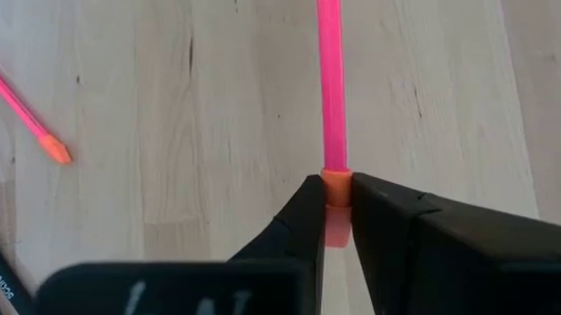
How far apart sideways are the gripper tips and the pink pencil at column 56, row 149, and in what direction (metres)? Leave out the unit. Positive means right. -0.193
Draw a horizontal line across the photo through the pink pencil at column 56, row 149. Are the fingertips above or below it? below
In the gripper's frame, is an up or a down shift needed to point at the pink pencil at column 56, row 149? down
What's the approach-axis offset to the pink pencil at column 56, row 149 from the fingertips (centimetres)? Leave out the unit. 12.6
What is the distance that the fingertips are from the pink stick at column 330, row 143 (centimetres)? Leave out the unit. 1.7
